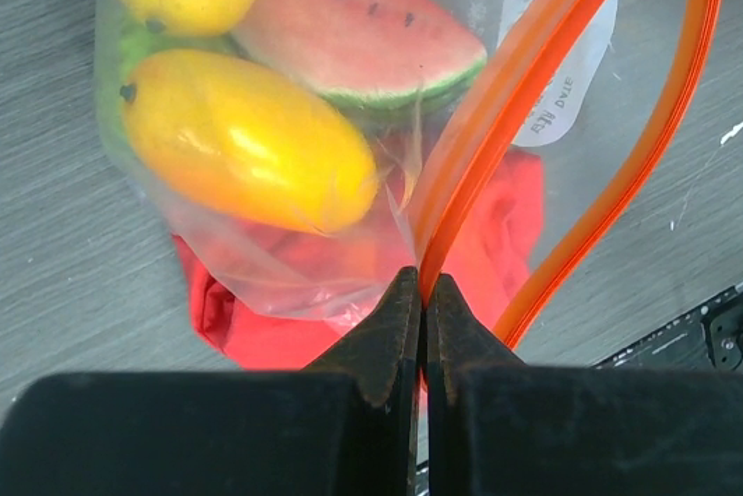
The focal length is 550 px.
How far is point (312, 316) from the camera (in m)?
0.295
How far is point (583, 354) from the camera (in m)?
0.478
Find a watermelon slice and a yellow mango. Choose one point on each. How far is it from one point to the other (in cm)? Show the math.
Watermelon slice: at (359, 24), depth ≈ 24.9 cm
Yellow mango: at (249, 141), depth ≈ 21.7 cm
Offset across the image ≈ 7.0 cm
Depth offset = 24.9 - 21.7 = 3.2 cm
Straight-line distance = √(offset across the image² + depth offset²) = √(7.0² + 3.2²) = 7.7 cm
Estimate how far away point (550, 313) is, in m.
0.451
